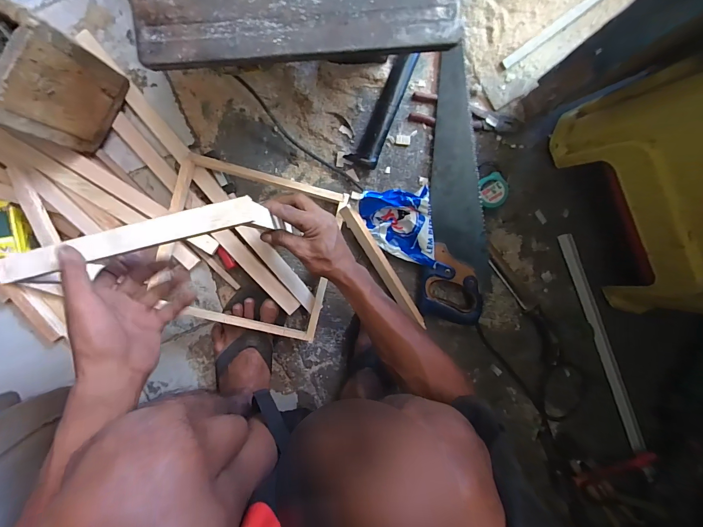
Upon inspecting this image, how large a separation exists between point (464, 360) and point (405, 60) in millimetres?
540

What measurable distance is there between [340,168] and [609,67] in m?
0.380

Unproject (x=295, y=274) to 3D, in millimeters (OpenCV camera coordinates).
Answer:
(-100, 19, 585)

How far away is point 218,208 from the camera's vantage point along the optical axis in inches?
13.01

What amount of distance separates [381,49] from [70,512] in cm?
42.8

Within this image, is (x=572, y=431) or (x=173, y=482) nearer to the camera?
(x=173, y=482)

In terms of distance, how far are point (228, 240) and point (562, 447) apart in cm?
73.8

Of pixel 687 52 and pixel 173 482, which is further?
pixel 687 52

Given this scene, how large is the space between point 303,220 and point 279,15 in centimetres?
21.7

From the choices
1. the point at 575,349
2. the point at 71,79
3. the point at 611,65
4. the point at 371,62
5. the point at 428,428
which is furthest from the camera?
the point at 575,349

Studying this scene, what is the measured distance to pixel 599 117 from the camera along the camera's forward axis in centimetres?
48.9

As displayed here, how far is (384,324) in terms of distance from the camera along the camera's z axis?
431mm

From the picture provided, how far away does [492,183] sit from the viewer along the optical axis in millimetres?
549

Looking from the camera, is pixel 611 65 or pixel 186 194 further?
pixel 186 194

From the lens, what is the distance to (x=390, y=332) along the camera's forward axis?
0.428m

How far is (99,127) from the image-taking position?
529 millimetres

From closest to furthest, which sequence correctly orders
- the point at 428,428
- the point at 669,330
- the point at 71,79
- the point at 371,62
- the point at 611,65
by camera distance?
1. the point at 428,428
2. the point at 611,65
3. the point at 71,79
4. the point at 371,62
5. the point at 669,330

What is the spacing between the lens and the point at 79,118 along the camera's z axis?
0.487 m

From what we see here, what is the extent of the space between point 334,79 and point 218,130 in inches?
8.75

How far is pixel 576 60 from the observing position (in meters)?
0.420

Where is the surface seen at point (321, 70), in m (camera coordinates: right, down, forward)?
(-0.051, -0.322, 0.553)

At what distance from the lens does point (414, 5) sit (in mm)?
330

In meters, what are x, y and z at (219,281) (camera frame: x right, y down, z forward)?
(-0.243, 0.034, 0.604)
